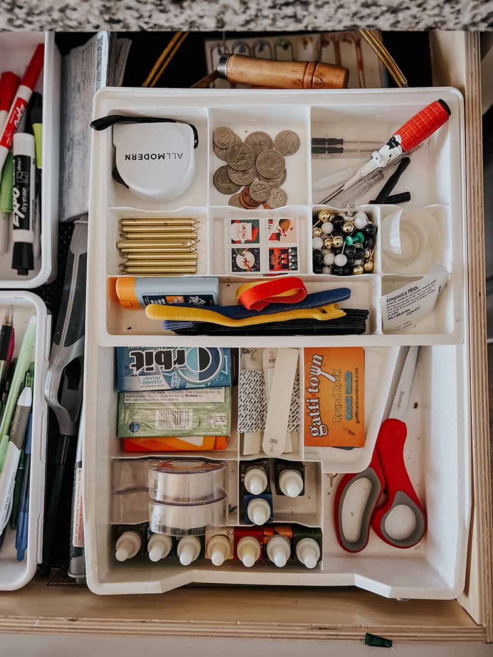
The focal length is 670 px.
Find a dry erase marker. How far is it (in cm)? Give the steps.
Position in the image: (23, 203)
Opposite edges: (22, 275), (25, 133)
Size in the image = sqrt((25 - 22)^2 + (275 - 133)^2) = 142 px
True size ≈ 12.3 cm
Depth = focal length * true size / size in the image = 670 * 12.3 / 142 = 58.0 cm
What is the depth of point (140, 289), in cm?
52.0
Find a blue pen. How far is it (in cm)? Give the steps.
Position in the image: (24, 499)
Opposite edges: (20, 560), (31, 412)
Size in the image = sqrt((31 - 20)^2 + (560 - 412)^2) = 148 px
True size ≈ 12.7 cm
Depth = focal length * true size / size in the image = 670 * 12.7 / 148 = 57.5 cm
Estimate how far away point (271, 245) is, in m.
0.540
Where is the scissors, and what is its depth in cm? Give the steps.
Position in the image: (385, 475)
Opposite edges: (364, 548), (413, 347)
Size in the image = sqrt((413 - 364)^2 + (548 - 347)^2) = 207 px
True size ≈ 17.6 cm
Depth = focal length * true size / size in the image = 670 * 17.6 / 207 = 57.0 cm
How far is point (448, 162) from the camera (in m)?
0.528
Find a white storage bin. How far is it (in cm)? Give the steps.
Position in the image: (384, 352)
Opposite edges: (262, 92), (333, 585)
Size in the image = sqrt((333 - 262)^2 + (585 - 92)^2) = 498 px
True size ≈ 40.3 cm
Depth = focal length * true size / size in the image = 670 * 40.3 / 498 = 54.2 cm
